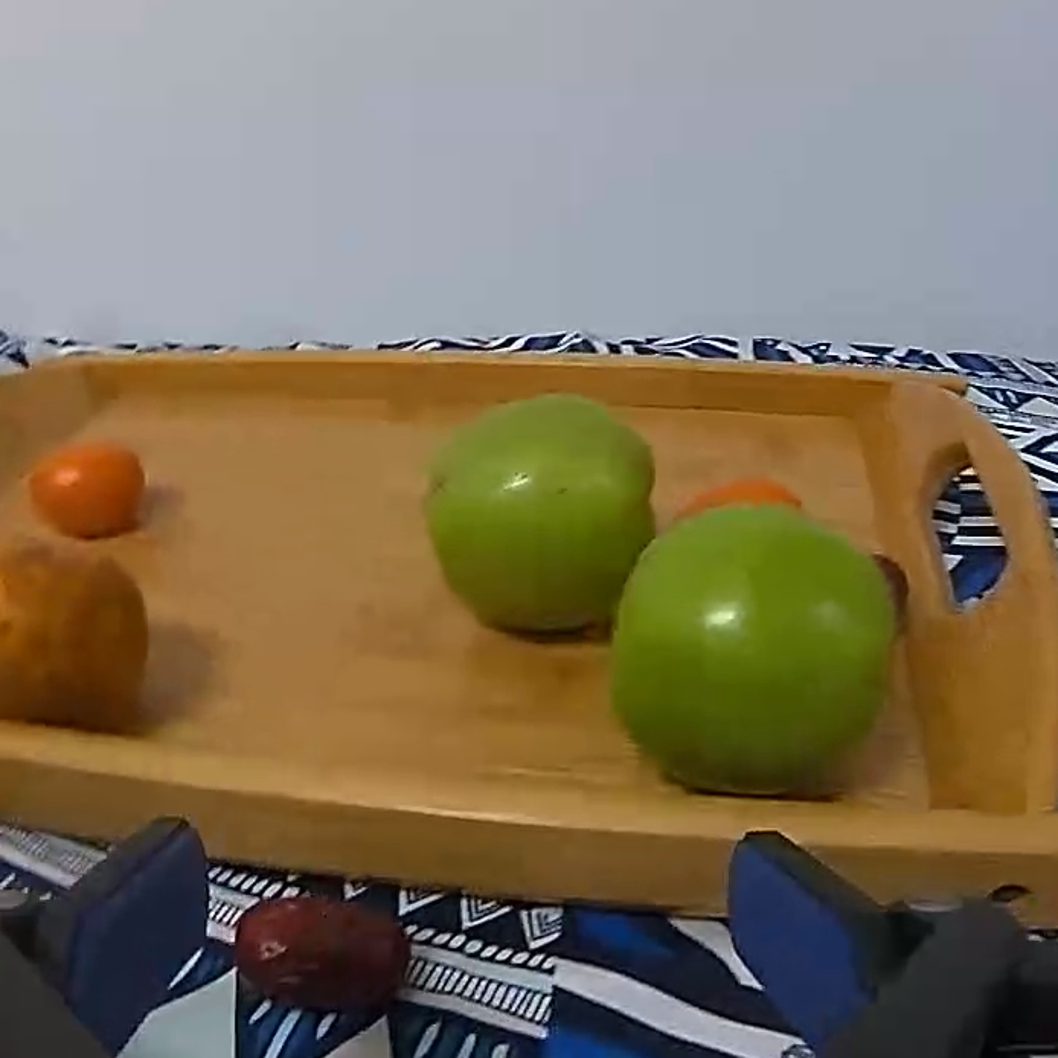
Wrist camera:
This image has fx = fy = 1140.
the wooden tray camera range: 26 centimetres
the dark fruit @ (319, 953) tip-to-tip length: 3 centimetres
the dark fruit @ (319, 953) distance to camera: 19 centimetres
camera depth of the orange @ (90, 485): 34 centimetres
